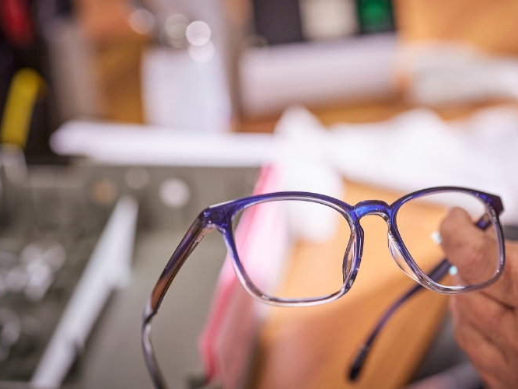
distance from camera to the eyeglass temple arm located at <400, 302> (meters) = 0.301
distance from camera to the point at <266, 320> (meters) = 0.374
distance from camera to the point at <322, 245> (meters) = 0.422
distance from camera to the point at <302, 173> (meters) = 0.408
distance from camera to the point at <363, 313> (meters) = 0.373
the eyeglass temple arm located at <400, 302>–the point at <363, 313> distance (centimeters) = 7.5
